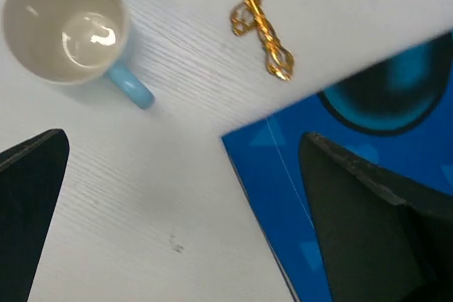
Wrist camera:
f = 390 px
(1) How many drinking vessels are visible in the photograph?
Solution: Only one.
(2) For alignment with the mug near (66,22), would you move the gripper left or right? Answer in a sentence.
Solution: For alignment with the mug near (66,22), the direction of travel is left.
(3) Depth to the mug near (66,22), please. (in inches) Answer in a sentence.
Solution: The distance between the lens and the mug near (66,22) is 13.5 in.
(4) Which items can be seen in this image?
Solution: The image shows a white mug with a blue handle, an ornate gold-coloured object, a flat blue item with a printed design, and two dark gripper fingers on a pale surface.
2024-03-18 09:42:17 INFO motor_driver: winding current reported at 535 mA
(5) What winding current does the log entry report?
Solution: The log entry reports a winding current of 535 mA.
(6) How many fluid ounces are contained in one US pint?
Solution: 16 US fluid ounces.
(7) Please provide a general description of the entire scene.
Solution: The photograph looks down on a pale surface, with the two dark fingers of a gripper intruding from the left and right edges. A white mug with a light blue handle is at the upper left, and an ornate gold-coloured object is near the top. A flat blue item with lighter triangular shapes and a dark rounded design occupies the right side.
